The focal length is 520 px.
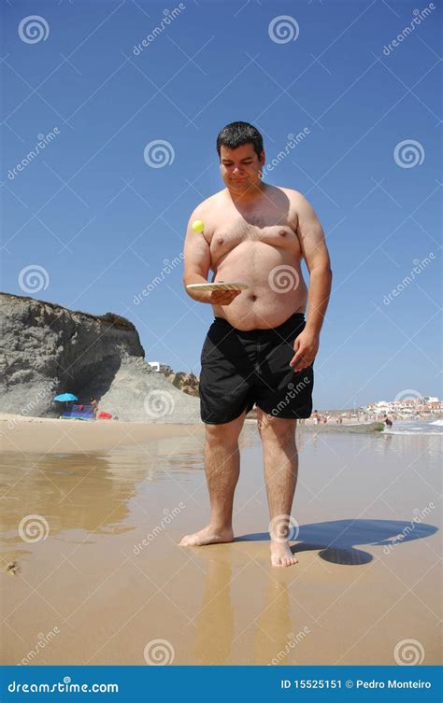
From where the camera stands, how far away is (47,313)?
82.2ft

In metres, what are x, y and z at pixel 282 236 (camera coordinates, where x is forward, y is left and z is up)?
(2.53, -0.30, 0.56)

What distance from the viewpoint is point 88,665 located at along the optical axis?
4.20ft

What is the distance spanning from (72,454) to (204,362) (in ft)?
14.2

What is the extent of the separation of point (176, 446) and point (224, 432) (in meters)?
6.84

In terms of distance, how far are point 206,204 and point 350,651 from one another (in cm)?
213

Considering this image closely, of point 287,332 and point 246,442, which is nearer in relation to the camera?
point 287,332

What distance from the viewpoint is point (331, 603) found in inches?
66.3

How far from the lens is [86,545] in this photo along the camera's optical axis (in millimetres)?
2217

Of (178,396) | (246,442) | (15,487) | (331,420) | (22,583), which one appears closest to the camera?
(22,583)

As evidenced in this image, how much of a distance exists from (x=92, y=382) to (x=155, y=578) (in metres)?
26.6

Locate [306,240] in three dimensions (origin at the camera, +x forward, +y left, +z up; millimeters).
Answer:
(2545, -414, 545)

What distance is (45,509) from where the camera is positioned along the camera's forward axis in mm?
2848

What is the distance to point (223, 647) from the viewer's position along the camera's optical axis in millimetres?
1352

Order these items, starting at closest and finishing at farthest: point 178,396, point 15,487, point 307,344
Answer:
point 307,344 < point 15,487 < point 178,396

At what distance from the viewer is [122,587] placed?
69.0 inches

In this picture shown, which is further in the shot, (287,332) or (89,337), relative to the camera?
(89,337)

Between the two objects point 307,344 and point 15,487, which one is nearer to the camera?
point 307,344

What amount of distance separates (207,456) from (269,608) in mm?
1040

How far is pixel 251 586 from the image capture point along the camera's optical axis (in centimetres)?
184

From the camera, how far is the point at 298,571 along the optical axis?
2.05 m

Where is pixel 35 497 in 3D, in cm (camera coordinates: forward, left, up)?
(318, 114, -89)

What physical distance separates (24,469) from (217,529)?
2.57 m
